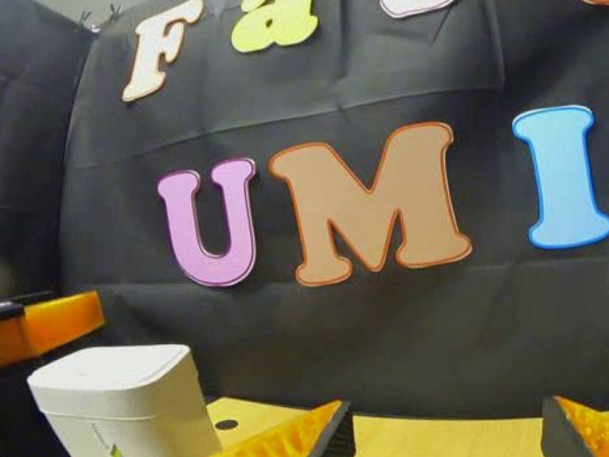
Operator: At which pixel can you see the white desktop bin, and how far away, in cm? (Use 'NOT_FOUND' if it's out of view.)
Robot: (126, 406), 40.4 centimetres
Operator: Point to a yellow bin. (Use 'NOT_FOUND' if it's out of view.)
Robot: NOT_FOUND
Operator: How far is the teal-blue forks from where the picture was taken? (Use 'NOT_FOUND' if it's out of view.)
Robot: NOT_FOUND
